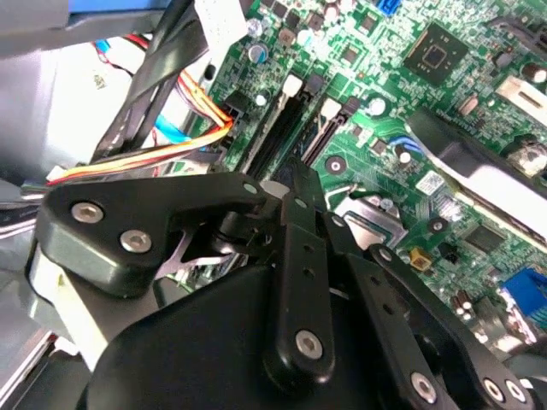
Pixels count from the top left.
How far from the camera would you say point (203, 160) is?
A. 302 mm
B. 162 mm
B.
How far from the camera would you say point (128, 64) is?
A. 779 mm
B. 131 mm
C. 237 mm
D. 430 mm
B.
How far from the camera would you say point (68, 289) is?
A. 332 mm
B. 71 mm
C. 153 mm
B.
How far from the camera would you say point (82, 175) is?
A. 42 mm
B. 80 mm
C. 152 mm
C.
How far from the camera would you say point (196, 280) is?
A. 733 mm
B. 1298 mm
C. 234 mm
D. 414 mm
C.
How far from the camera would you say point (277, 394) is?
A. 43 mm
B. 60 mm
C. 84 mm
B.
